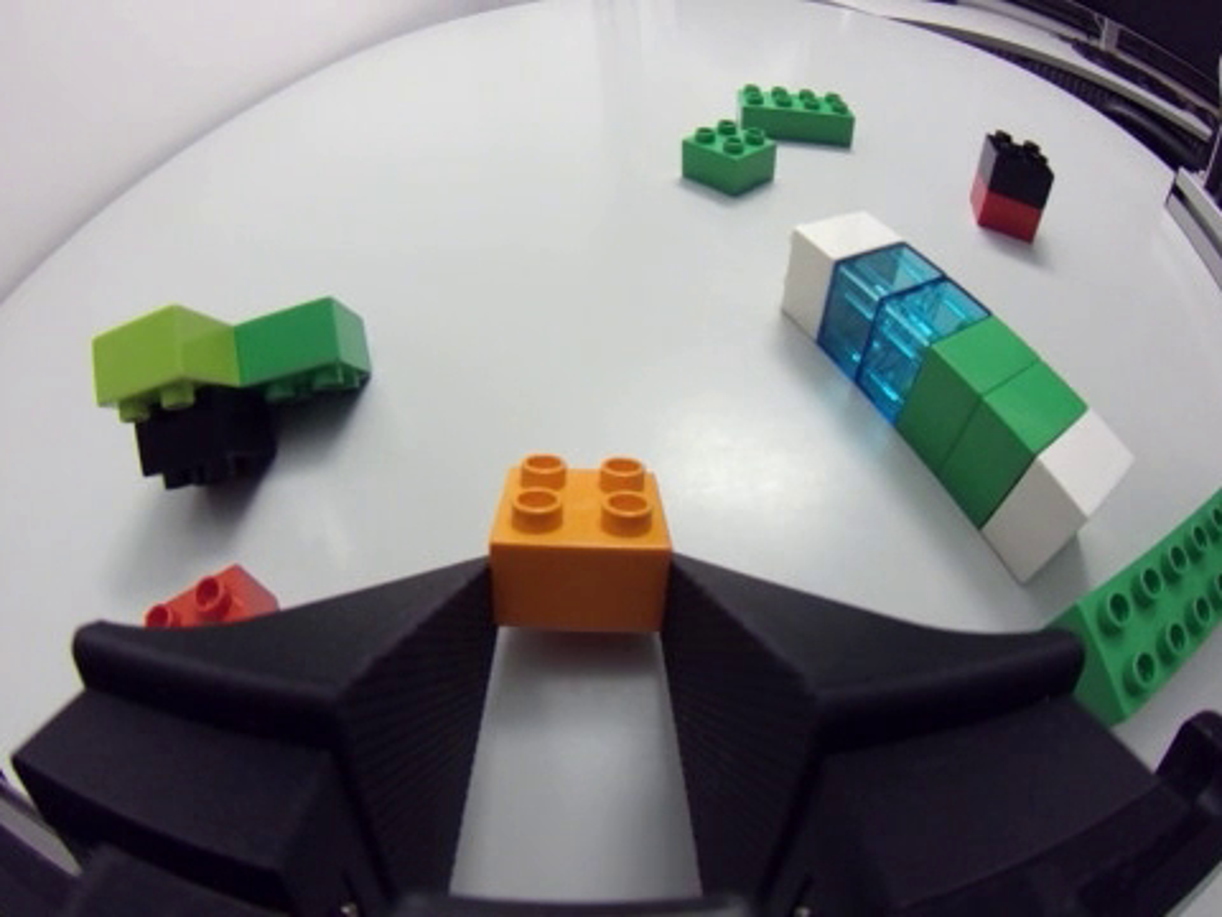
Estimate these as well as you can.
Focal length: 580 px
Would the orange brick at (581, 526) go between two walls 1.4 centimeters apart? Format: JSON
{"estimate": false}
